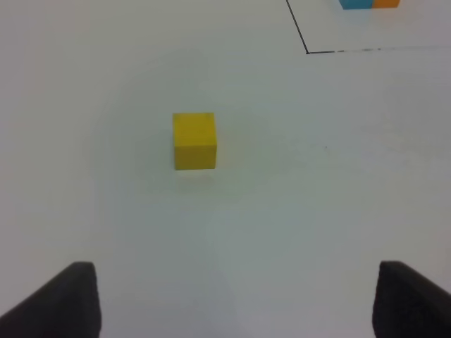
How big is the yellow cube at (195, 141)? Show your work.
Physical span ≈ 5.3 cm
Opposite edges: (194, 112), (196, 169)
Span in pixels = √((196 − 194)² + (169 − 112)²) = 57 px
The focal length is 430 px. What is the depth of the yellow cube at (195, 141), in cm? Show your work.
Distance from the camera = focal length × physical span ÷ span in pixels = 430 × 5.3 ÷ 57 = 40.0 cm
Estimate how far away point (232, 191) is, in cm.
39.8
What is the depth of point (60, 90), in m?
0.45
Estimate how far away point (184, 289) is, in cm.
33.9
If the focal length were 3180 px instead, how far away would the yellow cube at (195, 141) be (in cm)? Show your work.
Distance from the camera = focal length × physical span ÷ span in pixels = 3180 × 5.3 ÷ 57 = 295.7 cm
